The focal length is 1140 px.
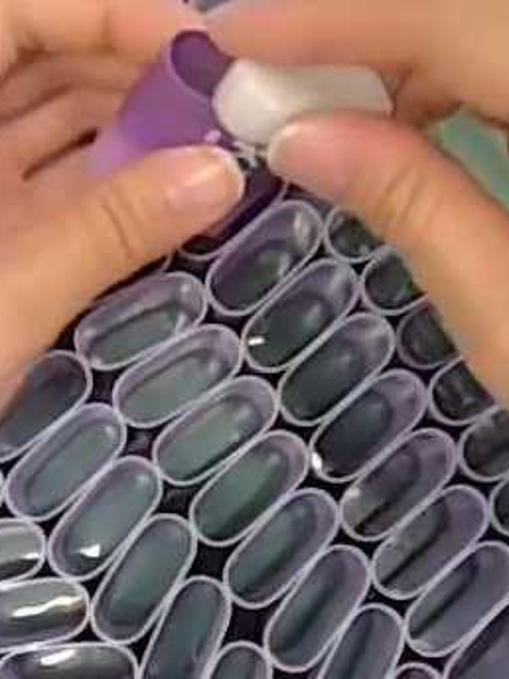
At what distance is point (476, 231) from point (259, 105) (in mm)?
45

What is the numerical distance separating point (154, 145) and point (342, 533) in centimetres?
10.9

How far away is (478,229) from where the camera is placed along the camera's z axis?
0.658 feet

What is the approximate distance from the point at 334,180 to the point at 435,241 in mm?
23

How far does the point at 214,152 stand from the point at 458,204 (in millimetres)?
50

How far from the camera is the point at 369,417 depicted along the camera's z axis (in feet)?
1.076

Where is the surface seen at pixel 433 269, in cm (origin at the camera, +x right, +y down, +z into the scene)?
(3.1, -1.2, 20.4)

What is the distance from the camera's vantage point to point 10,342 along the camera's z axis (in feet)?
0.701

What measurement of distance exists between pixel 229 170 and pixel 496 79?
0.059 m

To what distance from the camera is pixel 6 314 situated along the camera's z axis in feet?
0.693

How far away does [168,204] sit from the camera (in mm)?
225

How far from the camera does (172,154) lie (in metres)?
0.225

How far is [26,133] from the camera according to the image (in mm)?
257

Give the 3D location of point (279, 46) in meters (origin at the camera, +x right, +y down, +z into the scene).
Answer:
(0.004, -0.050, 0.204)

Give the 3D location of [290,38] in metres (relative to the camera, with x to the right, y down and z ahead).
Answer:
(0.006, -0.051, 0.202)

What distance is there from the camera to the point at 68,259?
0.713ft

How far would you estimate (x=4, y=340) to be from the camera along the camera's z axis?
213mm

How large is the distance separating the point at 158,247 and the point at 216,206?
14mm
